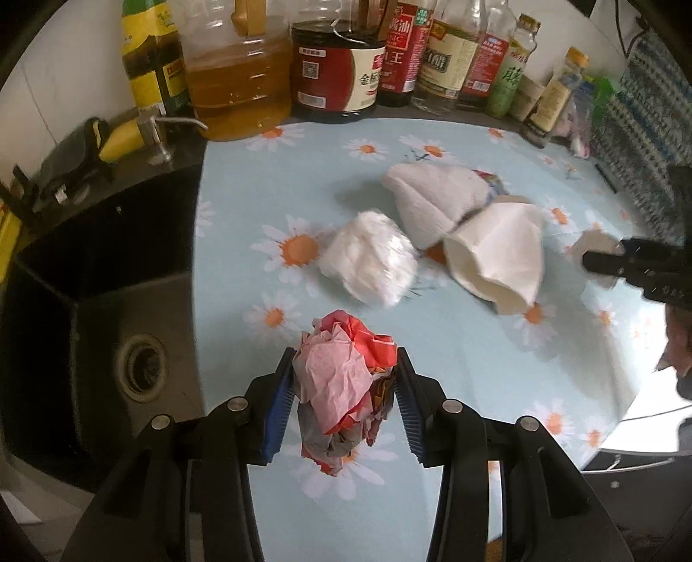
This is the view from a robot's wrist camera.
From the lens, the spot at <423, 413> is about 0.075 m away.
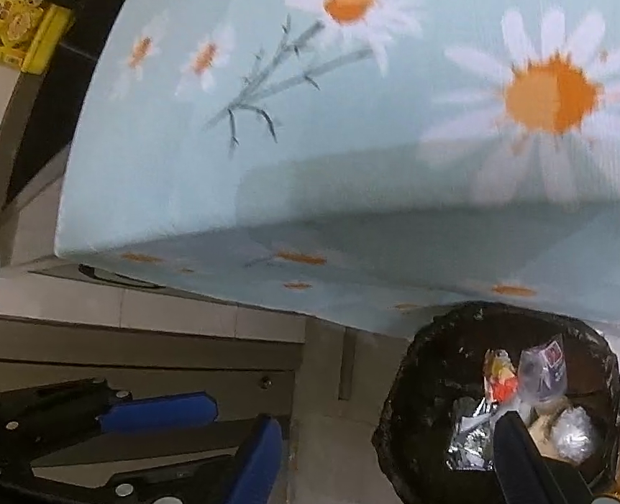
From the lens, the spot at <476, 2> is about 0.094 m away.
